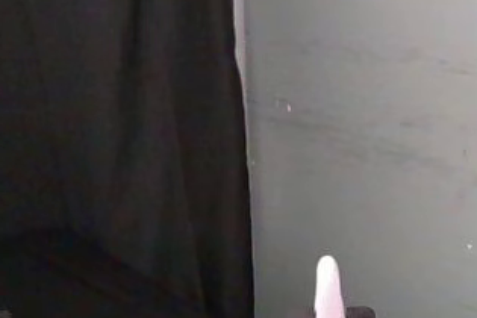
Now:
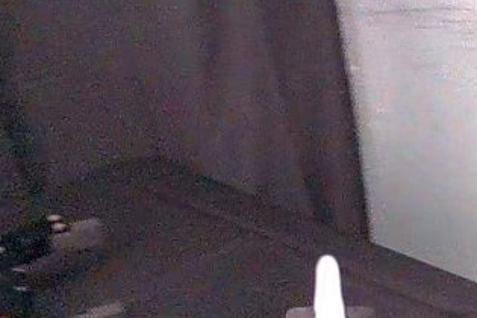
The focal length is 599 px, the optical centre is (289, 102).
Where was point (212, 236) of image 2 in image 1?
[106, 317]
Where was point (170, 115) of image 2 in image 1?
[81, 190]
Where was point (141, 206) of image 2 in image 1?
[44, 279]
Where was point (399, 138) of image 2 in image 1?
[285, 229]
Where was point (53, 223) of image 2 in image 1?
out of view
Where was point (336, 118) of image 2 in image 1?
[233, 206]
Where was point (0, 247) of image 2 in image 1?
out of view
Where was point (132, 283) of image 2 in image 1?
out of view
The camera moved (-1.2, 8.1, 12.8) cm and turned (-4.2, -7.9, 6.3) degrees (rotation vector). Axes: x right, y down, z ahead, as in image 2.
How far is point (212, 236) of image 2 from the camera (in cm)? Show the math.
In image 1: (106, 317)
Lens distortion: small
With the camera's turn undone = (106, 317) rotated by (4.2, 7.9, -6.3) degrees = (217, 277)
Shift in y = 277 - 236 = 41 px
Pixels from centre = 277 - 102 = 175 px
Depth = (focal length × move down - pixels from centre × move ahead) / shift = (599 × 8.1 - 175 × 12.8) / 41 = (4851.9 - 2240) / 41 = 2611.9 / 41 = 63.7 cm
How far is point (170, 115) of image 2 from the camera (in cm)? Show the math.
In image 1: (81, 190)
Lens distortion: small
With the camera's turn undone = (81, 190) rotated by (4.2, 7.9, -6.3) degrees = (179, 160)
Shift in y = 160 - 115 = 45 px
Pixels from centre = 160 - 102 = 58 px
Depth = (focal length × move down - pixels from centre × move ahead) / shift = (599 × 8.1 - 58 × 12.8) / 45 = (4851.9 - 742.4) / 45 = 4109.5 / 45 = 91.3 cm
